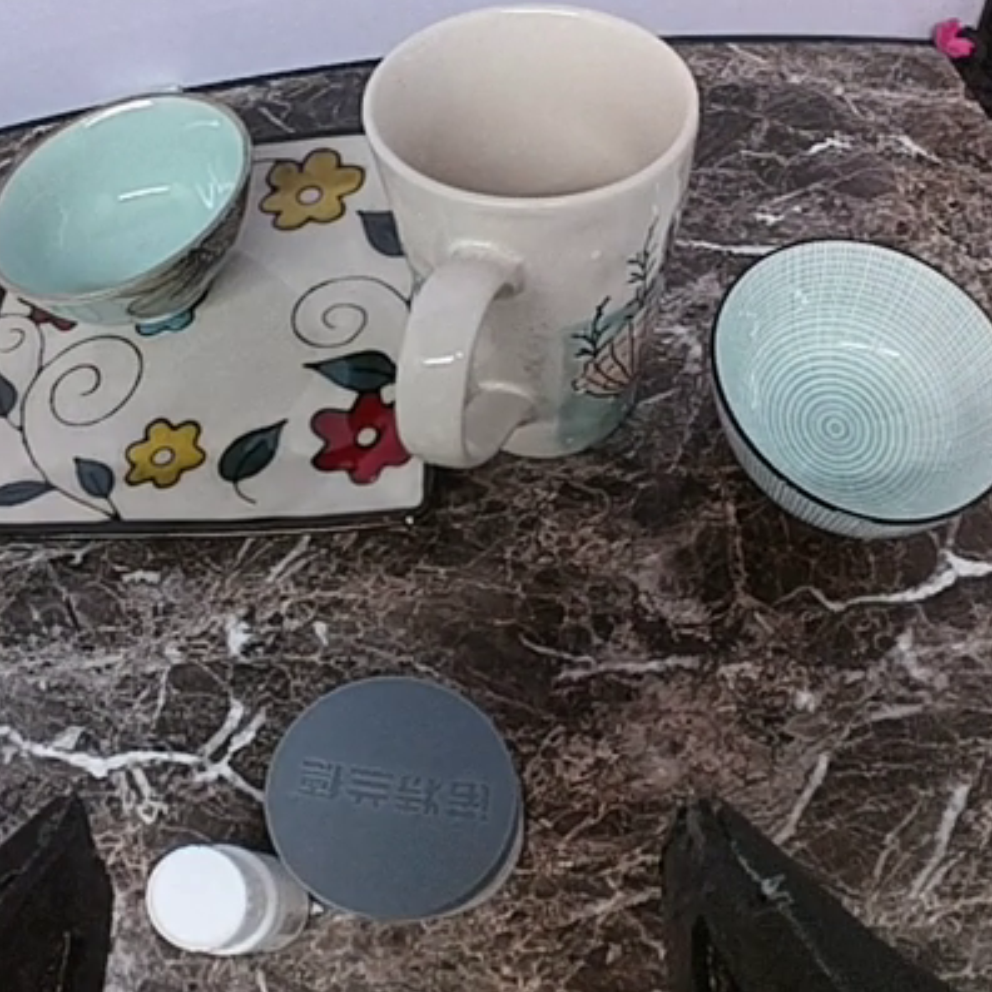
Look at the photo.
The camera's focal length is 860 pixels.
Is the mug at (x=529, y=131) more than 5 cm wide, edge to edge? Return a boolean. True
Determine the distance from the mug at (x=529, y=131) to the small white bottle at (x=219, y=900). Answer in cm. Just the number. 24.3
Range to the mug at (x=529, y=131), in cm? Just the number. 26.2
